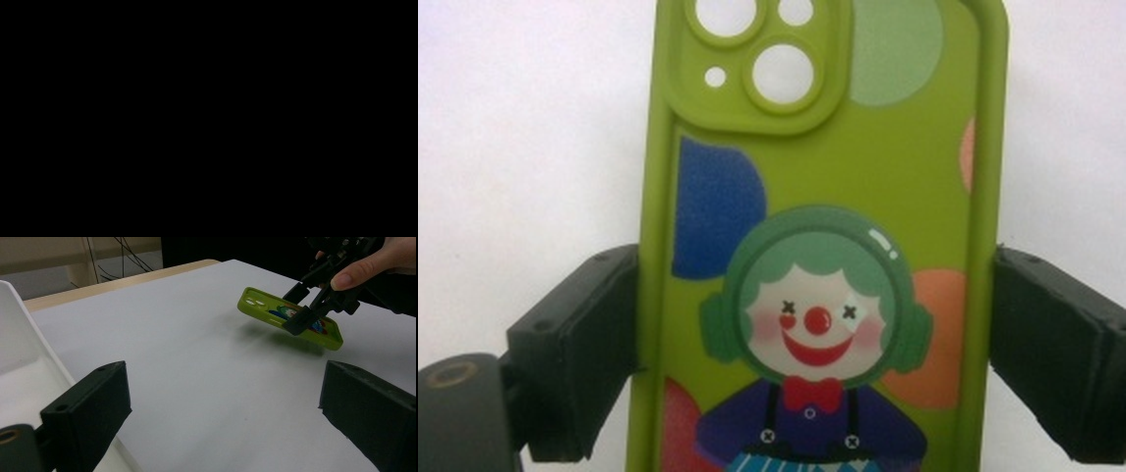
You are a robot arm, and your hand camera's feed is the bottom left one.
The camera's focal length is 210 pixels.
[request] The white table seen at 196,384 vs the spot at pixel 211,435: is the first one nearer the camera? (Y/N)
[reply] N
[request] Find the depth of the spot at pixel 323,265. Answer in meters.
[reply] Around 0.285 m.
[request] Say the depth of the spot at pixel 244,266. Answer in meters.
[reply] 0.608 m.
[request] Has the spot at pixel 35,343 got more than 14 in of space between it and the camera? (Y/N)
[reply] N
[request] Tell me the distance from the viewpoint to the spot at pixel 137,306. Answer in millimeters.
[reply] It's 396 mm away.
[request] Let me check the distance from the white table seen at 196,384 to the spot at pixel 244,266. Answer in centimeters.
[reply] Estimated: 47.1 cm.
